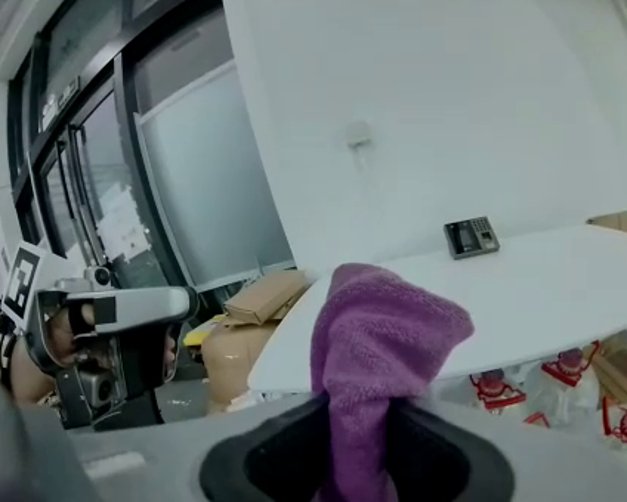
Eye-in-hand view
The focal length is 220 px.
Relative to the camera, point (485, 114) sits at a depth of 68.5 cm.
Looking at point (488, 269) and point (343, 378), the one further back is point (488, 269).
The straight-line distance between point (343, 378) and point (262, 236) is 130.2 cm.
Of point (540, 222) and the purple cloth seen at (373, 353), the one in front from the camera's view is the purple cloth seen at (373, 353).
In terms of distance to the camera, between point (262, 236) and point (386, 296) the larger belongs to point (262, 236).
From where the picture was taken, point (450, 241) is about 65.4 cm away.
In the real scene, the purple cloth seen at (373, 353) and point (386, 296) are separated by 2.7 cm, point to point.
